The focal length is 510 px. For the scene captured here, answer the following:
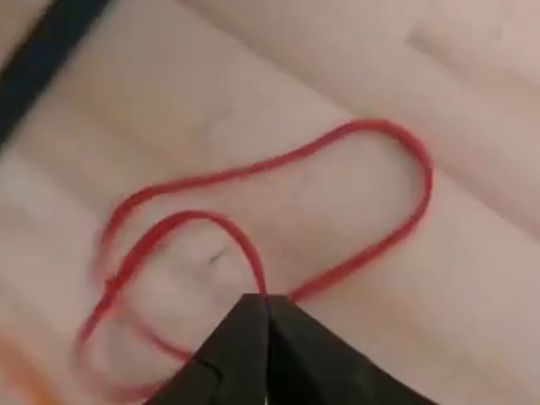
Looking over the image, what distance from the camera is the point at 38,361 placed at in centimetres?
12.7

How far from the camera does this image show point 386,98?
0.127 m

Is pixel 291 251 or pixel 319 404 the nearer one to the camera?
pixel 319 404

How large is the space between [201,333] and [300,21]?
0.270ft

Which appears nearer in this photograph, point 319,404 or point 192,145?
point 319,404

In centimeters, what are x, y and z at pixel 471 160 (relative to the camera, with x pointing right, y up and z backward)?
(4.7, 0.9, -12.4)

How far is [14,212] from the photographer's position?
133mm

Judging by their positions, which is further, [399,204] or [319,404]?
[399,204]

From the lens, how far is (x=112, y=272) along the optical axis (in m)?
0.128

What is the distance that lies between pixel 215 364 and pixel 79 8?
4.38 inches

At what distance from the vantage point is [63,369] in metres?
0.126

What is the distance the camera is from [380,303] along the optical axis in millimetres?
121

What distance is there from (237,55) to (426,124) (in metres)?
0.050

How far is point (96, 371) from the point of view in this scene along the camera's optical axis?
0.125 m

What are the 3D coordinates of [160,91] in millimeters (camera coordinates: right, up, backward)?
(-29, 29, -133)

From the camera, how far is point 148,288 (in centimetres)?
12.7

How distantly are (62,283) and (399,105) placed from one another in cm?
9.7
